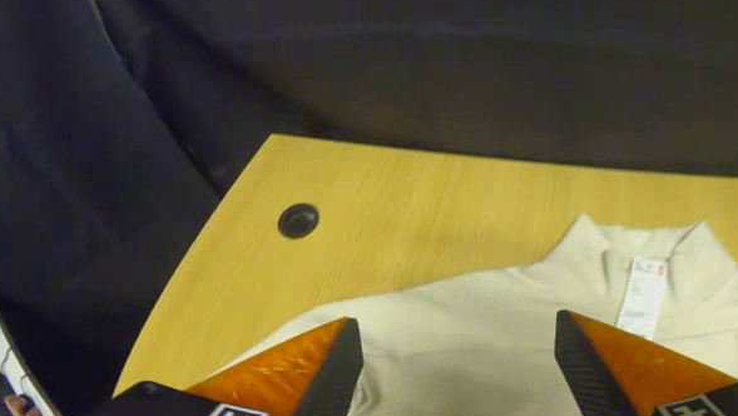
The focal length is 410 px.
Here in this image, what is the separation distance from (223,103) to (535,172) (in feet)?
1.653

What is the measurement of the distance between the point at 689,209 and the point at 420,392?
0.376 metres

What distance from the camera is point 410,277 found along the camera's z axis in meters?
0.415

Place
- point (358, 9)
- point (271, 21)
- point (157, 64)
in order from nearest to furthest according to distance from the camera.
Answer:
point (358, 9) < point (271, 21) < point (157, 64)

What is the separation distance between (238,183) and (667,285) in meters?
0.572

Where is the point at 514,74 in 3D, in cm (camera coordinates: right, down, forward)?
(14.7, -15.4, 36.9)

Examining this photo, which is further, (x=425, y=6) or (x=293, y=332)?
(x=293, y=332)

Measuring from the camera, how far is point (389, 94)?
18.28 inches

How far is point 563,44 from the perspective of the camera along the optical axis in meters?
0.316

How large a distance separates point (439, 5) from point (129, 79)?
59.4 cm

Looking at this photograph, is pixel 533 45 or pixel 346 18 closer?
pixel 533 45

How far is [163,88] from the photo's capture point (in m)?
0.645

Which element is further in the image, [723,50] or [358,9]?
[358,9]

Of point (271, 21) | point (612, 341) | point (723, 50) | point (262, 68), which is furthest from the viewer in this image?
point (262, 68)

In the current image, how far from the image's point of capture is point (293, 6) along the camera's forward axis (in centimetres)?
39.9

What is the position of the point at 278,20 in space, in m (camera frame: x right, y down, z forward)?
(-0.119, -0.246, 0.425)

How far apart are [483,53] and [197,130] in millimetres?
582

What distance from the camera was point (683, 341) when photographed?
27.4 cm

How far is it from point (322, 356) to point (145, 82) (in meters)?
0.718

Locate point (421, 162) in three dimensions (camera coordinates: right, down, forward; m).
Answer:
(0.069, -0.068, 0.522)

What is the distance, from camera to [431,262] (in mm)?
421

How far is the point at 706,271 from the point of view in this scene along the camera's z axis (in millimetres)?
299

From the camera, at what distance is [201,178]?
815mm
